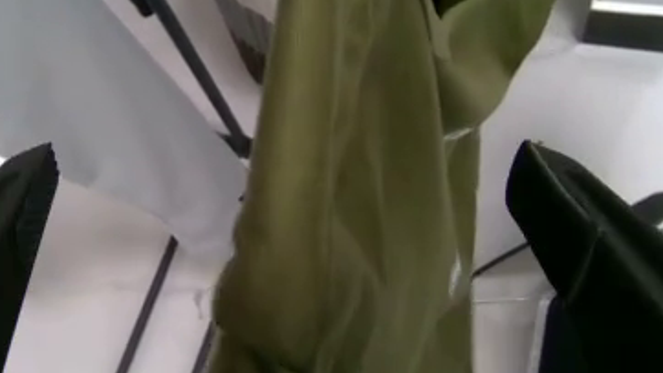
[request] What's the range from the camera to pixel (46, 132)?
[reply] roughly 57.9cm
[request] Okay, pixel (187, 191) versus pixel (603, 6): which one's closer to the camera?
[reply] pixel (187, 191)
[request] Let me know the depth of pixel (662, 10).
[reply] roughly 108.6cm
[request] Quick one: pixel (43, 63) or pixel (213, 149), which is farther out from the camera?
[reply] pixel (213, 149)
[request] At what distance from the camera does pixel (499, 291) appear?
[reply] roughly 78.3cm
